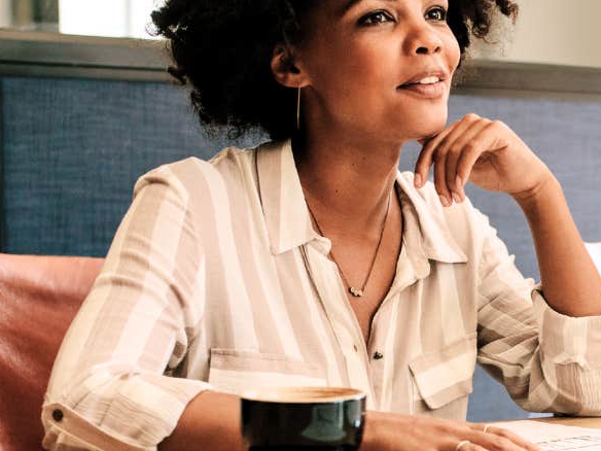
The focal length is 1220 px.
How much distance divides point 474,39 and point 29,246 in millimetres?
864

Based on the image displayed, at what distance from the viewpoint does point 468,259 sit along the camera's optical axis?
156 cm

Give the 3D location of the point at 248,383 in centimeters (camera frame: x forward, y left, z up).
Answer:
(136, 6, -17)

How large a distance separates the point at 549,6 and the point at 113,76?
144cm

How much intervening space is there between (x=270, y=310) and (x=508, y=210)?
140cm

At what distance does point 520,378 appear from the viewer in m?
1.52

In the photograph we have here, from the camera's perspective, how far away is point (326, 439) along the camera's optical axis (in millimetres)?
871

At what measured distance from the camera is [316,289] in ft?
4.74

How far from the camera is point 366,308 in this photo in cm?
151

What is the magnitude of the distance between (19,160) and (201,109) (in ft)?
1.70

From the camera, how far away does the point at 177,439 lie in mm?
1096

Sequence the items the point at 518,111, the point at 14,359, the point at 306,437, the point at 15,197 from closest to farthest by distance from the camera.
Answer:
the point at 306,437
the point at 14,359
the point at 15,197
the point at 518,111

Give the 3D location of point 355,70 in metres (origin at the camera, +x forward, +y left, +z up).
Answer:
(1.52, -0.07, 0.19)

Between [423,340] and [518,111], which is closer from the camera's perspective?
[423,340]

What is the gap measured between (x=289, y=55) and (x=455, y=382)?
49cm

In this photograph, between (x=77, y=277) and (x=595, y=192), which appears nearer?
(x=77, y=277)

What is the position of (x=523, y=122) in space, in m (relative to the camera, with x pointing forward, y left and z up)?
(2.69, -0.50, 0.23)

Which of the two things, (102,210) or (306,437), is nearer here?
(306,437)

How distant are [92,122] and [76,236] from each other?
21cm

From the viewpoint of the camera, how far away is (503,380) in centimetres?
155

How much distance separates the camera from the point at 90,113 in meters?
2.20

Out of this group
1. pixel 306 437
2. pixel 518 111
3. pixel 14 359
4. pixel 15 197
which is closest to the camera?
pixel 306 437

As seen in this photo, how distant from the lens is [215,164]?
59.0 inches
